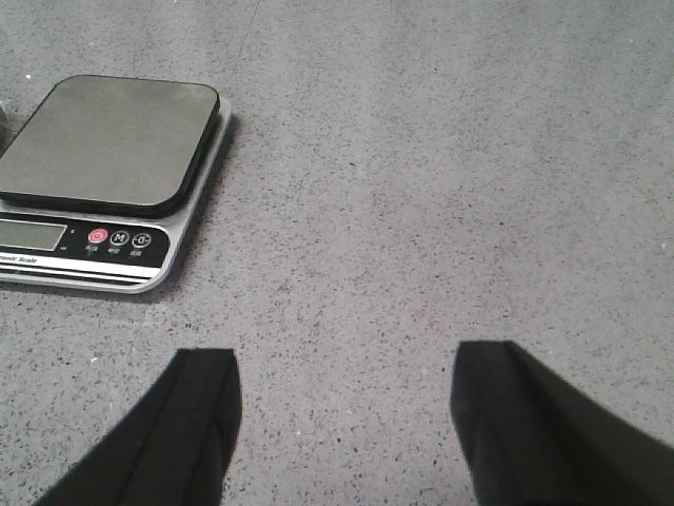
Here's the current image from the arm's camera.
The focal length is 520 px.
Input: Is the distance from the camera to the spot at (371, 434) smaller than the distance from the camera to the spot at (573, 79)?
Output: yes
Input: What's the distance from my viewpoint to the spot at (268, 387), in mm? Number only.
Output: 299
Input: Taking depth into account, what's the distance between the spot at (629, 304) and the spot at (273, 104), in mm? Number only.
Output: 328
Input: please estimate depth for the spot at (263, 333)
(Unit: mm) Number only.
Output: 322
